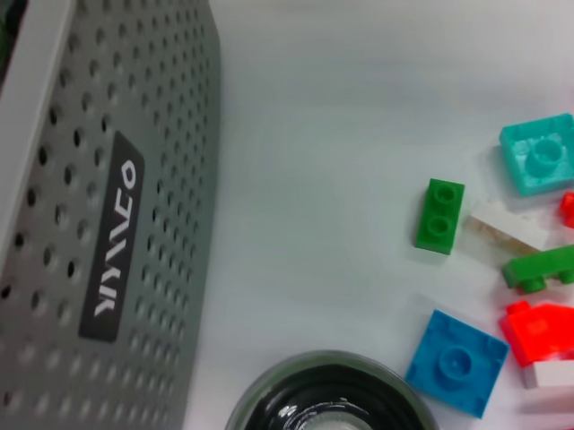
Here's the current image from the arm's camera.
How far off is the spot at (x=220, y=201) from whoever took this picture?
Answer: Close to 266mm.
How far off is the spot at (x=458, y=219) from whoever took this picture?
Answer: Close to 246mm.
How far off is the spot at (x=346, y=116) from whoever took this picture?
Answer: Close to 273mm.
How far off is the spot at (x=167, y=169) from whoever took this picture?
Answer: Close to 191mm.
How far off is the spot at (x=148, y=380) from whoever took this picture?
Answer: Close to 180mm.
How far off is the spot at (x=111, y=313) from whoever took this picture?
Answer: Close to 152mm.
